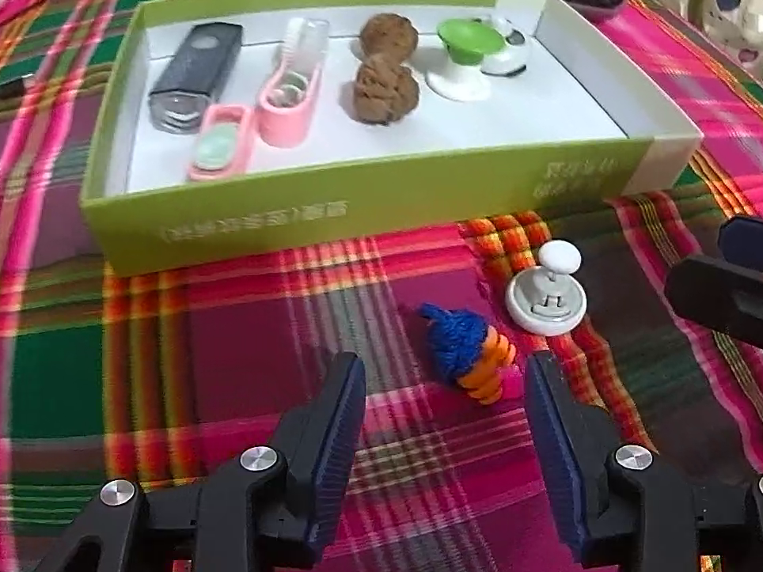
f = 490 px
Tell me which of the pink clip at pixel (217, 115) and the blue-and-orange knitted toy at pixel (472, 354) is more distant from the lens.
The pink clip.
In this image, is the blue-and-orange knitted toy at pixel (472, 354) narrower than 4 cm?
Yes.
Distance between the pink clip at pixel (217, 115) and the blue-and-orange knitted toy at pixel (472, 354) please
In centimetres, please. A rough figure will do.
About 13 cm.
